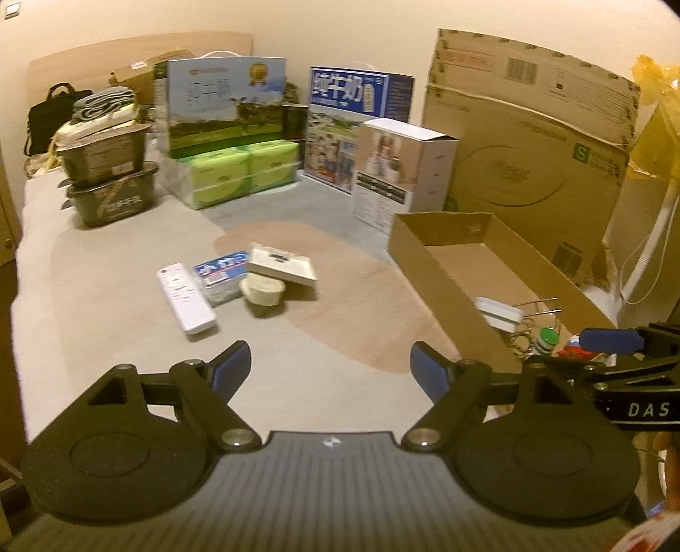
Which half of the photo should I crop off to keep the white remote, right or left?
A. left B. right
B
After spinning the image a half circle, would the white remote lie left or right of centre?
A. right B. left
A
